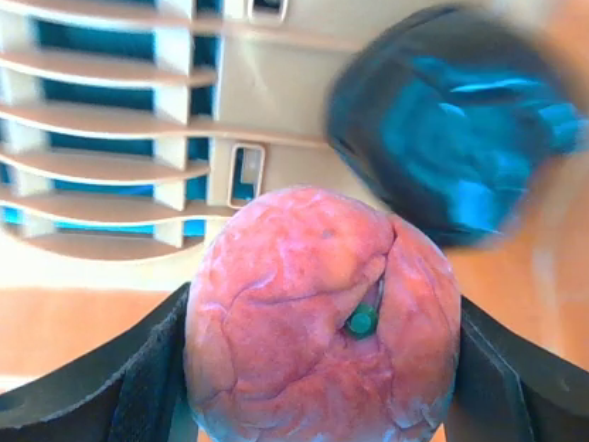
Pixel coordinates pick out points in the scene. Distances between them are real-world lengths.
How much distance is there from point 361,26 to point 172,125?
6.4 cm

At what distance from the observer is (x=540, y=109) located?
0.133 meters

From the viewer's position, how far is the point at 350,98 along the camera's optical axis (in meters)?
0.150

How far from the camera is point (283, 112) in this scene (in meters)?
0.176

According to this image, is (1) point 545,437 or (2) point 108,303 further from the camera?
(2) point 108,303

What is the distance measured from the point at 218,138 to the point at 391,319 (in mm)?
98

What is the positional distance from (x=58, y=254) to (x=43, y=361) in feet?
0.117

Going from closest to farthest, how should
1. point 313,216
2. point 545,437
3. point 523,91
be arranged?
point 545,437
point 313,216
point 523,91

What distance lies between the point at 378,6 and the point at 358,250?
3.27 inches

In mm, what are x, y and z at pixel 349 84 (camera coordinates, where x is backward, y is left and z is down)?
(-152, -15, -37)

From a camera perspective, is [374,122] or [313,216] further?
[374,122]

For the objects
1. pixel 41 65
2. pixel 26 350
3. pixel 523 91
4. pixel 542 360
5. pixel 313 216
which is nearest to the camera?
pixel 542 360

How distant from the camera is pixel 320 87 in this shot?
17.0cm

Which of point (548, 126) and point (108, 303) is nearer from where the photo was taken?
point (548, 126)

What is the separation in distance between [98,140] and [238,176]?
45 millimetres

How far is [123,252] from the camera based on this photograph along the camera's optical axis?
195mm

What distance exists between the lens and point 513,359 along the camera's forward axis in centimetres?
8.8

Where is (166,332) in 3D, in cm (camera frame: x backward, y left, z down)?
(-10.4, 2.4, 2.1)

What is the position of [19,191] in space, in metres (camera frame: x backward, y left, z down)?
(-0.182, 0.087, -0.009)

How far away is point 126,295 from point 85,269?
0.017 meters

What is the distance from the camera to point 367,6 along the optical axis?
155 mm

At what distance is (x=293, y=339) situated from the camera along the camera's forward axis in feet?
0.320

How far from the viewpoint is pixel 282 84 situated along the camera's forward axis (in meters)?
0.169
